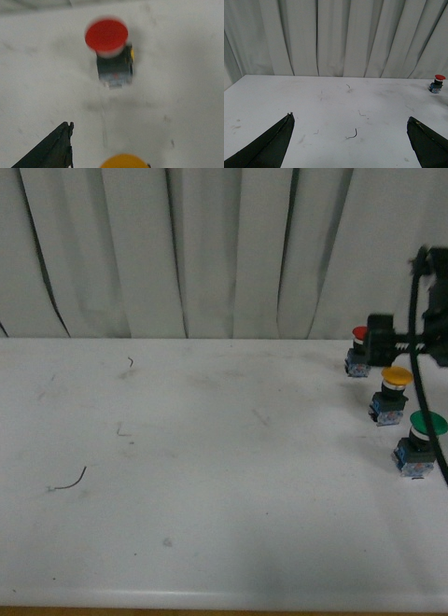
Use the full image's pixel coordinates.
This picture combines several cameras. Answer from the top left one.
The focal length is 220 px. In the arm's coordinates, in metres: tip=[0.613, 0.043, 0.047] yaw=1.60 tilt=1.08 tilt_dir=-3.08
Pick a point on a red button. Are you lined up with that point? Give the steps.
Red button: at (108, 48)
Spot straight below the gripper: (150, 166)
Offset right in the picture ≈ -0.032 m
Offset up in the picture ≈ 0.075 m
Picture right, in the arm's axes = (cos(yaw), sin(yaw)) = (cos(1.60), sin(1.60)) = (-0.029, 1.000)
Picture up, in the arm's axes = (-sin(yaw), cos(yaw)) = (-1.000, -0.029)
Move = offset right × picture right + offset up × picture up = -0.032 × (-0.029, 1.000) + 0.075 × (-1.000, -0.029) = (-0.074, -0.034) m
New position = tip + move = (0.613, 0.043) + (-0.074, -0.034) = (0.539, 0.009) m
Length of the move = √((-0.074)² + (-0.034)²) = 0.081 m
Lined up (within 0.02 m)? 0.081 ≥ 0.02, so no
